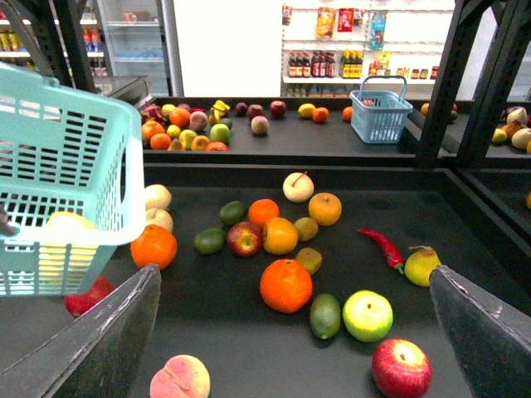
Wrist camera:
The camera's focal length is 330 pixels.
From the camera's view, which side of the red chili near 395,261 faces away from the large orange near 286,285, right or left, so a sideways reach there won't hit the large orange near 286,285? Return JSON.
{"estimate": "right"}
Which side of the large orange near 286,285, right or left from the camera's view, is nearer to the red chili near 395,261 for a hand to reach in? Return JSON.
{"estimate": "right"}
